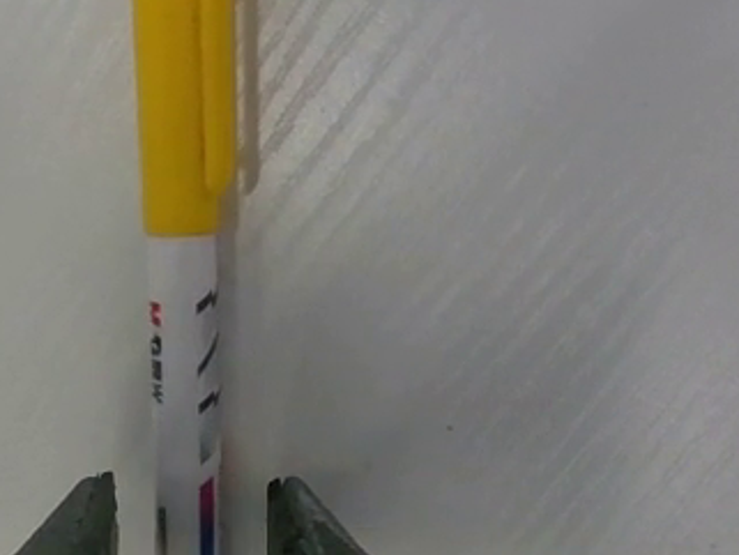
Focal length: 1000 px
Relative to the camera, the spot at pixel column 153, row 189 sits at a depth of fourteen centimetres.
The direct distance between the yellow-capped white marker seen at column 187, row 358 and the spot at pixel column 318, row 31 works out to five centimetres.
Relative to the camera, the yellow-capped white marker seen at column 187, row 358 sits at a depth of fourteen centimetres.
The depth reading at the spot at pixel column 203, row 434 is fourteen centimetres.
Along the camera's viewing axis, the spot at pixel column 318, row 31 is fourteen centimetres out.
